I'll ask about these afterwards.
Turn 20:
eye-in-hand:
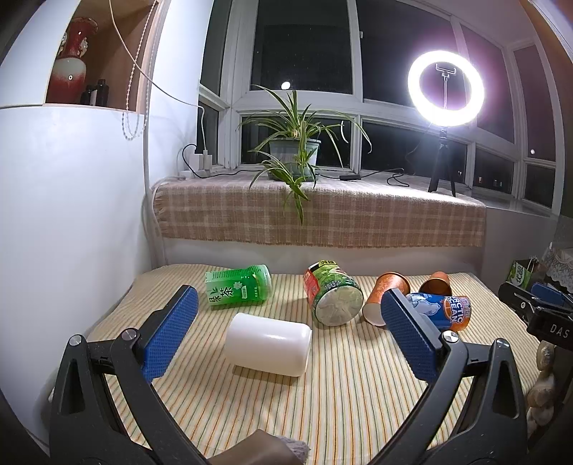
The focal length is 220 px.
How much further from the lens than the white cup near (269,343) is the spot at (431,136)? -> 888 mm
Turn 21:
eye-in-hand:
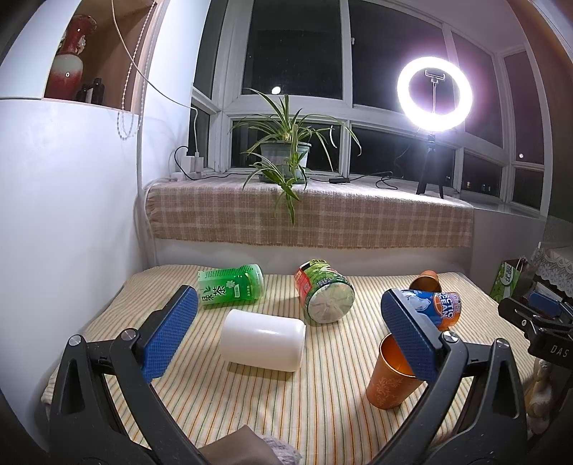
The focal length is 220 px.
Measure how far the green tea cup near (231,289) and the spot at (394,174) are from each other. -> 1267 mm
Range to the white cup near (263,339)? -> 225 mm
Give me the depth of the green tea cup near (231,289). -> 362 mm
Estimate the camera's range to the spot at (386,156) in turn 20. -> 1184 mm
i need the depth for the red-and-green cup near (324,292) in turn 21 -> 319 mm
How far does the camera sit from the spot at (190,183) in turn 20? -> 504 mm
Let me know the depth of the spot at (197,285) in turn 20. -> 430 mm
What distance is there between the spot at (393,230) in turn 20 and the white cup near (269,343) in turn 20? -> 401 mm
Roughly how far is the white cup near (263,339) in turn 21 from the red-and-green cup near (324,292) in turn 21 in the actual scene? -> 129 mm
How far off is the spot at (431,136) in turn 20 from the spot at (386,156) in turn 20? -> 374 mm
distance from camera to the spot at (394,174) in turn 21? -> 1259 mm
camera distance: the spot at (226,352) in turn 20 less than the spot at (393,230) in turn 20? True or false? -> true
